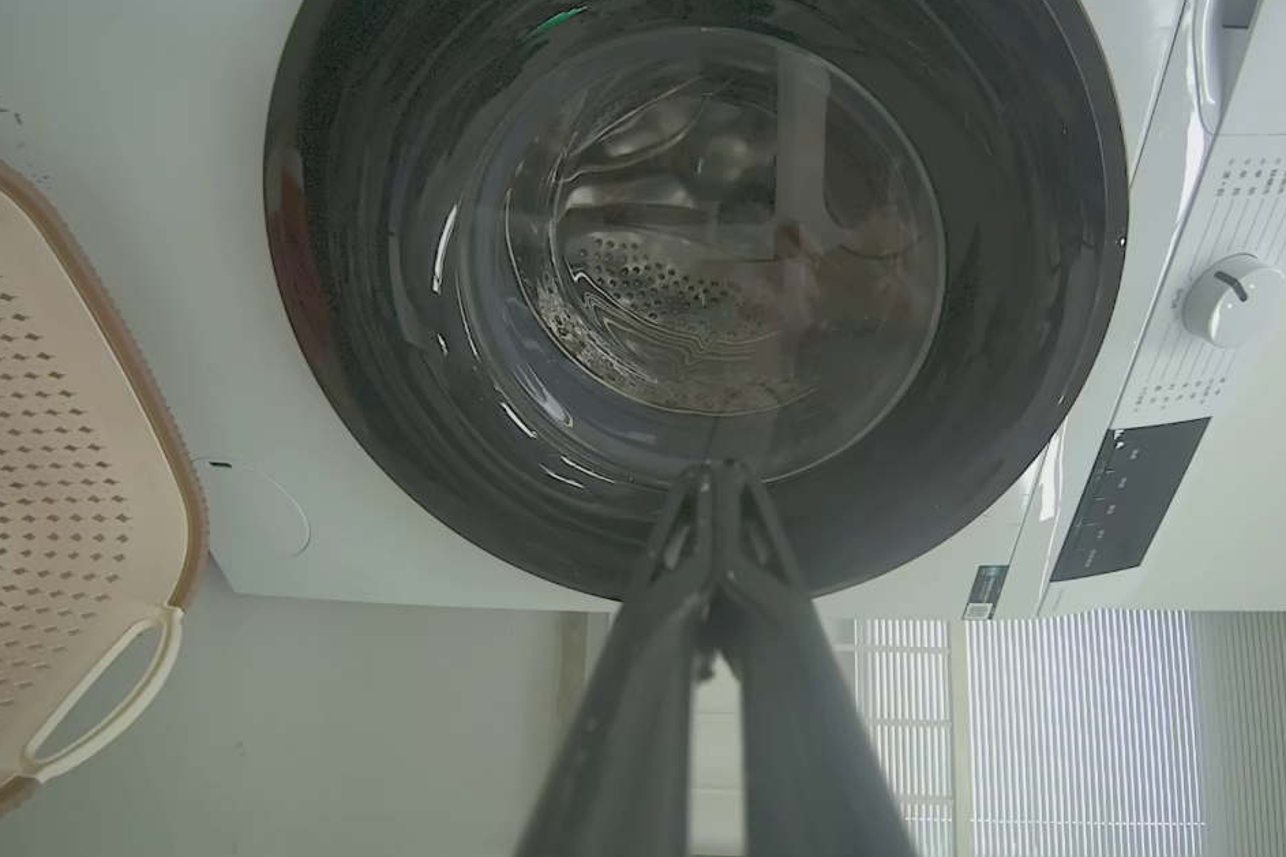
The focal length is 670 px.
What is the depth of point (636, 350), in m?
0.517
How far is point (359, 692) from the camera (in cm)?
88.2
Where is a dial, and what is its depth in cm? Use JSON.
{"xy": [1233, 302], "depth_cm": 41.7}
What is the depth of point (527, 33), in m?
0.342
